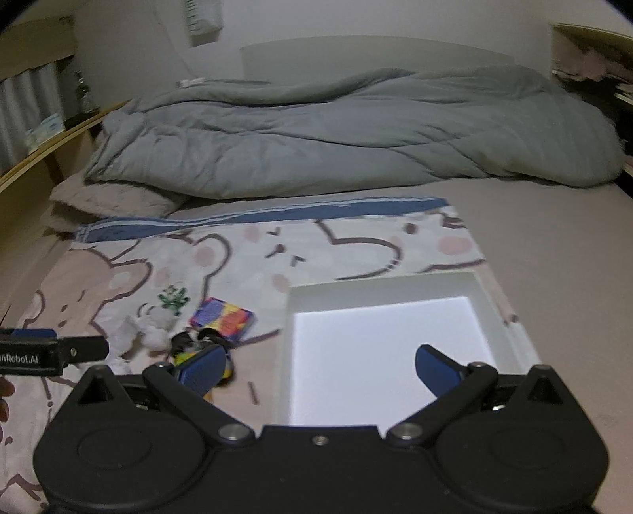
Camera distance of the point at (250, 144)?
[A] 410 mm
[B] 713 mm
[B]

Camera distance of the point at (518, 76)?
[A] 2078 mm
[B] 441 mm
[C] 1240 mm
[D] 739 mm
[D]

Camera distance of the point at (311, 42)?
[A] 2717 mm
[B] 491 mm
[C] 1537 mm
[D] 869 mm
[D]

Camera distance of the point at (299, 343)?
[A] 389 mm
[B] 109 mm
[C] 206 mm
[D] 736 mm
[A]

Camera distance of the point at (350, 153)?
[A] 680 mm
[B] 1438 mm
[A]

